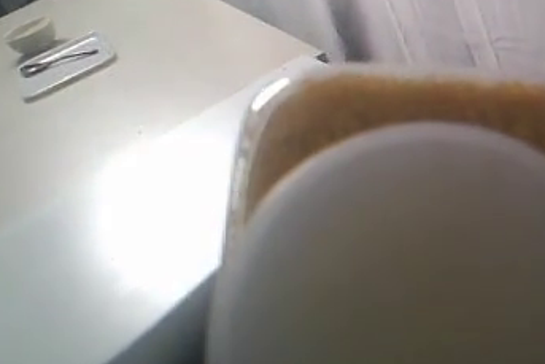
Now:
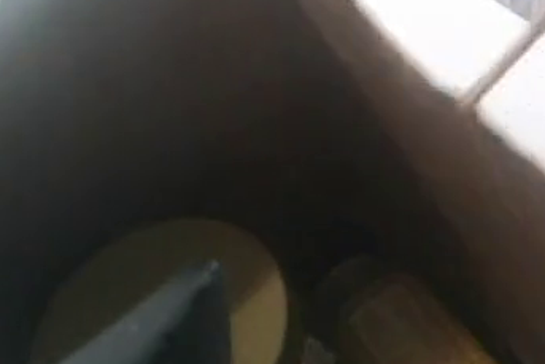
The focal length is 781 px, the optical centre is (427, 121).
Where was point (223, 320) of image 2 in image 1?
on the gripper
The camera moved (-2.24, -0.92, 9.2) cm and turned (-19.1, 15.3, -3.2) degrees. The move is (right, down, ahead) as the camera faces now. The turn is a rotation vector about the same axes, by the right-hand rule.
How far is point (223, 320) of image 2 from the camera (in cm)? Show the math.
In image 1: it moves with the camera, so can't triangulate
Depth: about 11.2 cm
